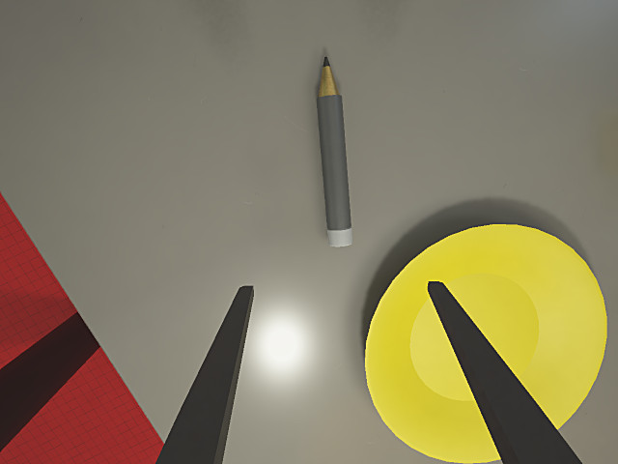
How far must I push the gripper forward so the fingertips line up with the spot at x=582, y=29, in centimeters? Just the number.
19.6
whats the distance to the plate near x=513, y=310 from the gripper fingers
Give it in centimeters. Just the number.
22.6
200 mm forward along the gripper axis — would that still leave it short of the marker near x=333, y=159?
No.
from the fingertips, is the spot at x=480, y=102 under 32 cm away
Yes.
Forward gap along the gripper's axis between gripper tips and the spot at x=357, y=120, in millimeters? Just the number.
158
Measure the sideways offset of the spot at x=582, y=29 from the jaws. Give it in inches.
right 7.5
